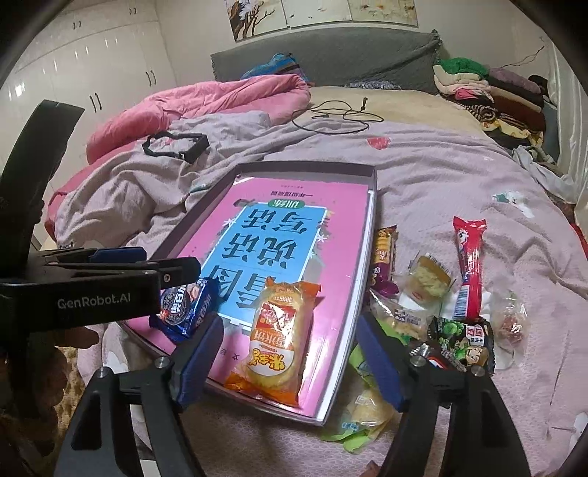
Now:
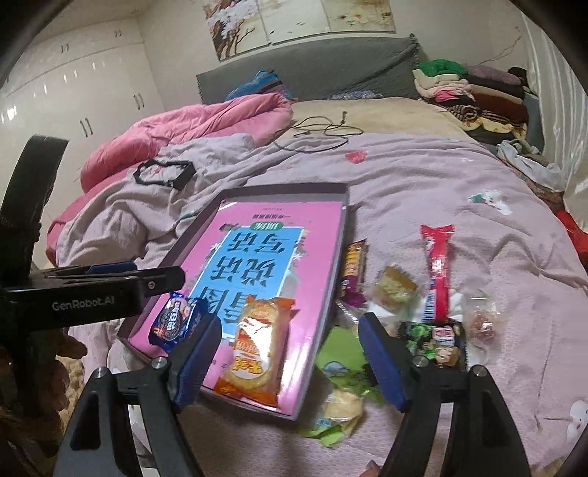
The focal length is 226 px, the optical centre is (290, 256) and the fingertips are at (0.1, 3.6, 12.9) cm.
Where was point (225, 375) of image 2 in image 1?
[239, 369]
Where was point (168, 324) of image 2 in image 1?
[173, 306]
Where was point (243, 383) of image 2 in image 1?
[261, 380]
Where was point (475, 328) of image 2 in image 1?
[505, 329]
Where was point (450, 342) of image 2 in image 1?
[481, 343]
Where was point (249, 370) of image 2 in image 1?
[270, 365]
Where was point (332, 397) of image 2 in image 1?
[362, 398]
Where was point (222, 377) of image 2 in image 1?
[235, 371]
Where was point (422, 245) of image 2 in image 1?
[454, 237]
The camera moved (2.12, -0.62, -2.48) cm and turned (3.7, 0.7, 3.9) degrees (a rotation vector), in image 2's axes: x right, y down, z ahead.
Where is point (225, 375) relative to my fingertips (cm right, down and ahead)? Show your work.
Same point in image 1: (239, 369)
Lens distortion: too large to triangulate
Depth ≈ 15.6 cm
Right of the camera ≈ -5.2 cm
Down from the camera ≈ 9.4 cm
Offset = (right, down, depth) − fingertips = (-5.2, 9.4, 15.6) − (0.1, 3.6, 12.9) = (-5.3, 5.8, 2.7) cm
Between the fingers? no
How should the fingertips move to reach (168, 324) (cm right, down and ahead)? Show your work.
Same point in image 1: (173, 306)
Lens distortion: too large to triangulate
Depth ≈ 20.2 cm
Right of the camera ≈ -12.6 cm
Down from the camera ≈ 7.1 cm
Offset = (right, down, depth) − fingertips = (-12.6, 7.1, 20.2) − (0.1, 3.6, 12.9) = (-12.7, 3.5, 7.3) cm
Between the fingers? no
